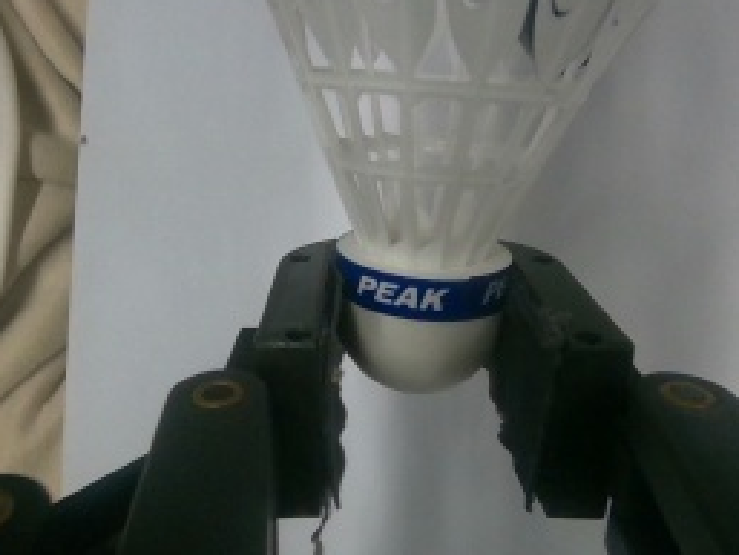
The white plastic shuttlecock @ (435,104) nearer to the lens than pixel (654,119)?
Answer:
Yes
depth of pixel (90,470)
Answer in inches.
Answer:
About 7.0 inches
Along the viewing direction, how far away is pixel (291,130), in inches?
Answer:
About 7.3 inches
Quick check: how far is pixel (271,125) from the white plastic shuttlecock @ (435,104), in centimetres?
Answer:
About 12.7 centimetres
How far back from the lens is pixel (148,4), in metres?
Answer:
About 0.184 metres
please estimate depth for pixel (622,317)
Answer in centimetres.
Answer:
About 18.9 centimetres
